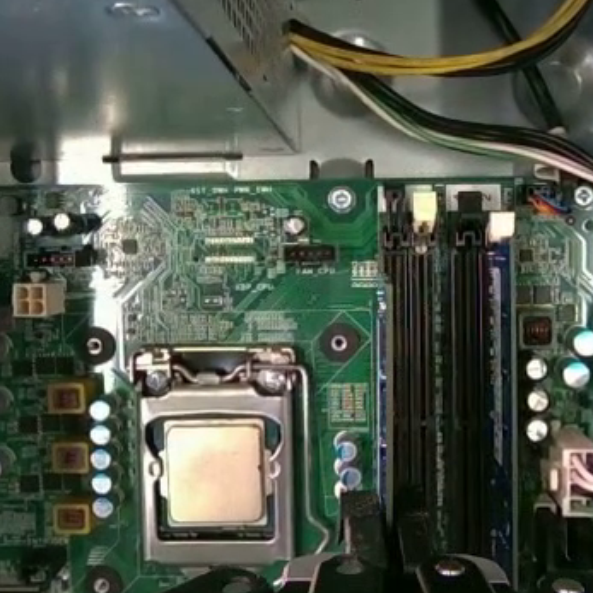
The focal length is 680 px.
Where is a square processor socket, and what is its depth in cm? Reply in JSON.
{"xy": [214, 484], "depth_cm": 20.1}
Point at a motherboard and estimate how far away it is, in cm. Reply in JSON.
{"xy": [88, 395], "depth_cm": 20.2}
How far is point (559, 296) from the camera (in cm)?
20.2
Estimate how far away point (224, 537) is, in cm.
20.3
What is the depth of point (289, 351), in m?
0.201
